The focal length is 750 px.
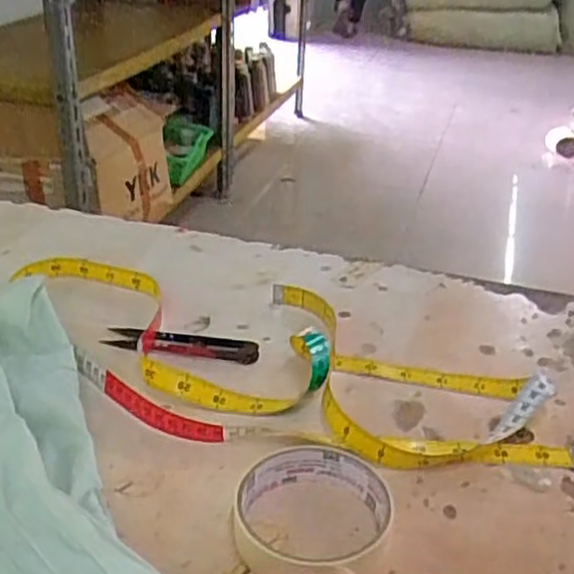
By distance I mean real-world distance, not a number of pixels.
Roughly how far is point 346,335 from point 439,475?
149 millimetres

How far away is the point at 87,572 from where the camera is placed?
0.341m

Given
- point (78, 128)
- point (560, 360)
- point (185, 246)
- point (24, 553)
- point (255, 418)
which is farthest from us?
point (78, 128)

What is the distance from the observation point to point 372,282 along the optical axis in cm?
64.3

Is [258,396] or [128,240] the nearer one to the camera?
[258,396]

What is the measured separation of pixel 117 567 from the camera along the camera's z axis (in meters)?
0.343

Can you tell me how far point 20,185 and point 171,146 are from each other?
1.800 ft

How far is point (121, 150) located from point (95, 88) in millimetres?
177

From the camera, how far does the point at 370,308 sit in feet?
2.003

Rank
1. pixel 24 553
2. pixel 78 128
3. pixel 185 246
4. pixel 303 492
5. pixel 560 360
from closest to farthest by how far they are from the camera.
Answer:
pixel 24 553, pixel 303 492, pixel 560 360, pixel 185 246, pixel 78 128

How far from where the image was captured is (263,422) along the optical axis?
48.7cm

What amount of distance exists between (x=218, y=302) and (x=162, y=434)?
16.0 cm

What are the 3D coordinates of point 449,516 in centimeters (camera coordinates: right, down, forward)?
(9.1, 12.9, 42.0)

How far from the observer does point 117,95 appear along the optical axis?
5.987 ft

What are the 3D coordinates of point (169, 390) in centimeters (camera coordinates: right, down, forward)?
(-7.8, 6.8, 49.1)

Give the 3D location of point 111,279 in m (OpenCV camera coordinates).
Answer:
(-0.146, -0.007, 0.622)

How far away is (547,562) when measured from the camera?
0.396m

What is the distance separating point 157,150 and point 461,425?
165.3cm

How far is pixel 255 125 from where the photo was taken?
2.884 metres

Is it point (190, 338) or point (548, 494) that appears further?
point (190, 338)

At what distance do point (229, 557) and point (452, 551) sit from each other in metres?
0.118

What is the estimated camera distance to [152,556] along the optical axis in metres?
0.392

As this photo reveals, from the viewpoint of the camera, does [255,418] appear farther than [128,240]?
No
